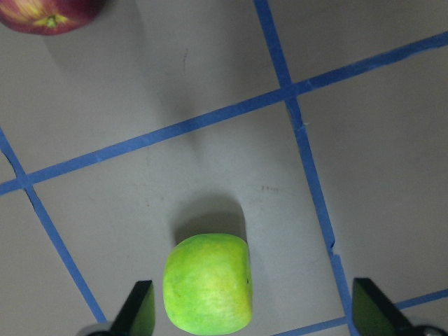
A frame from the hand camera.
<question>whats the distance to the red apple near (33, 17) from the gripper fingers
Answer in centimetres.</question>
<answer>roughly 19.6 centimetres</answer>
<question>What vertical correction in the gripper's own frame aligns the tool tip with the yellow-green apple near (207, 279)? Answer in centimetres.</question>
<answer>down: 2.9 centimetres</answer>
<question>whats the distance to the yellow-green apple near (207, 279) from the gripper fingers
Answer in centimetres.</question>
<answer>roughly 7.9 centimetres</answer>
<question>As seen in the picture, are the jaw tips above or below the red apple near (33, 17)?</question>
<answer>below</answer>
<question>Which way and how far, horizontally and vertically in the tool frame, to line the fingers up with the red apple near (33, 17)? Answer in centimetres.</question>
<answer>left: 12.6 centimetres, up: 14.3 centimetres</answer>
